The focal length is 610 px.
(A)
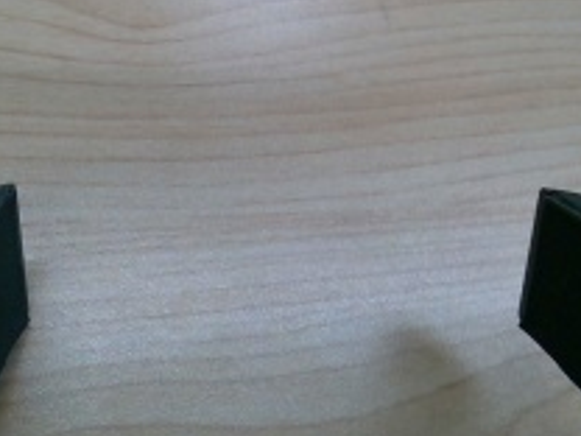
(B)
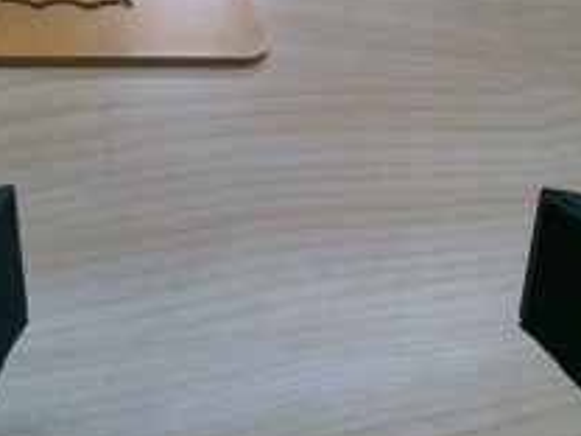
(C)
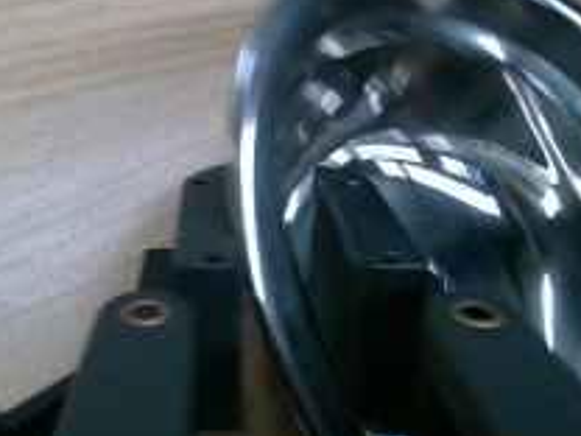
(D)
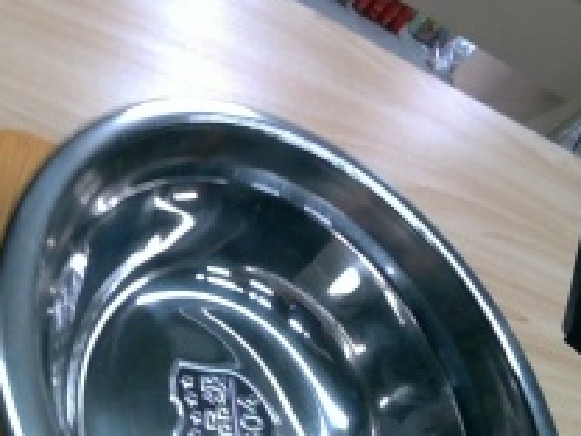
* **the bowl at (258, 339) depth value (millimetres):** 170
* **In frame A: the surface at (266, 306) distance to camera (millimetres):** 110
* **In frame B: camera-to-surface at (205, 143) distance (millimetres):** 181
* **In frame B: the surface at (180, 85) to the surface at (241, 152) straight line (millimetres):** 31
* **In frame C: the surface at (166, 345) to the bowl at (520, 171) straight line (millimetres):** 138
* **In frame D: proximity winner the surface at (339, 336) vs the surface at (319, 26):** surface at (339, 336)
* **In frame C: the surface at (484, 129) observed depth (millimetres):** 175
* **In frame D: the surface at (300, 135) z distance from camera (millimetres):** 169
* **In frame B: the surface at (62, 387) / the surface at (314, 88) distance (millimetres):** 128
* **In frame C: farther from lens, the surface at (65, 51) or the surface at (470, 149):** surface at (470, 149)
